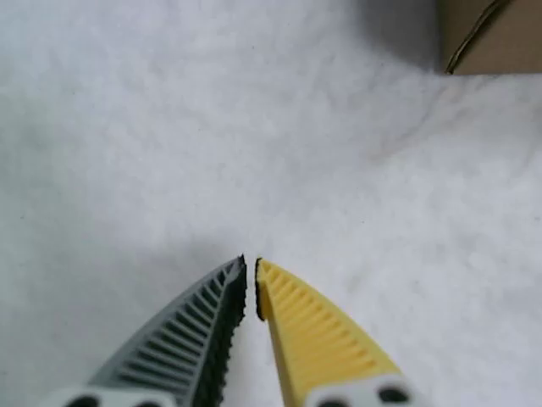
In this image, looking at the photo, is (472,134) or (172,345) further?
(472,134)

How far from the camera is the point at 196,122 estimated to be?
0.150 m

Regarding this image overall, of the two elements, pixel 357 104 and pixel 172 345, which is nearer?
pixel 172 345

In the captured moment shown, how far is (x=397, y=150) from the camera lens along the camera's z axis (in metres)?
0.144

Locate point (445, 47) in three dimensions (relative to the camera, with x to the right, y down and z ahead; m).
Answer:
(0.065, -0.059, 0.145)

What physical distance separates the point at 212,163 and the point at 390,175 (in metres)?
0.067

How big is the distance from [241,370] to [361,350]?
0.056m

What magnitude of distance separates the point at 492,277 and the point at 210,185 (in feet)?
0.348

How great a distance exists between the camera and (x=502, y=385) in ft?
0.416

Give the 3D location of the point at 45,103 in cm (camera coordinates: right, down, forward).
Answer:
(-9.1, -4.0, 15.3)

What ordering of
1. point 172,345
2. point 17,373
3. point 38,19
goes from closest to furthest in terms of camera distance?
point 172,345 < point 17,373 < point 38,19

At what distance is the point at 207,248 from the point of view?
14.0cm

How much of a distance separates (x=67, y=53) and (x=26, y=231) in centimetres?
7.4

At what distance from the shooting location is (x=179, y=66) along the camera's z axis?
154mm

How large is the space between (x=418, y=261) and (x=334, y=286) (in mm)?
31

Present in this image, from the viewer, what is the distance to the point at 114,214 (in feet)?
0.471

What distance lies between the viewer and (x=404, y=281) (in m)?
0.135

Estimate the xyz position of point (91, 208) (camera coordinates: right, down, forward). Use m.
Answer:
(-0.068, 0.002, 0.144)

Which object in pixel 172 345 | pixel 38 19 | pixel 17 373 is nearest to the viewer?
pixel 172 345

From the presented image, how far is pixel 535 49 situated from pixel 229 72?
4.28 inches

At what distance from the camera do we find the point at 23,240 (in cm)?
14.3

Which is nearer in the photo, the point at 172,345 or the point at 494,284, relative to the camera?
the point at 172,345

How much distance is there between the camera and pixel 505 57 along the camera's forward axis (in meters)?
0.133
